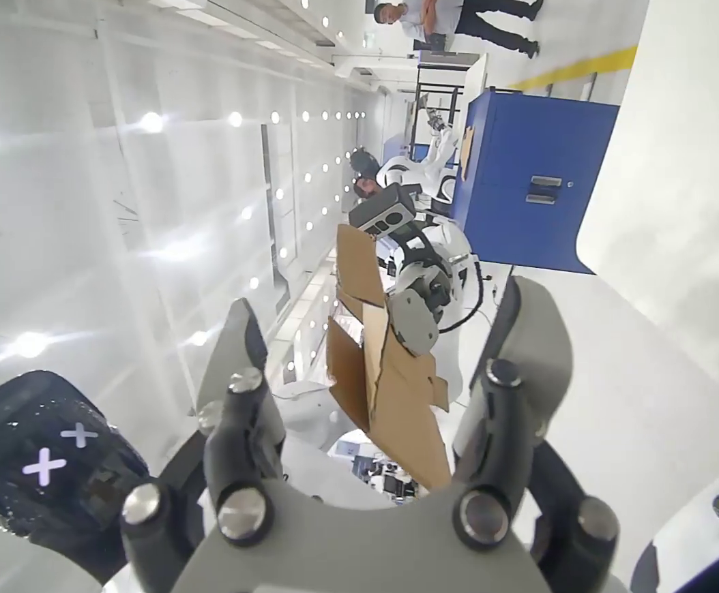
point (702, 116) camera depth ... 1.3 ft.
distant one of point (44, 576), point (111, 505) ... Point (44, 576).
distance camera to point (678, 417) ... 3.6 ft.
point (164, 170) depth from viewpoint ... 12.2 ft.
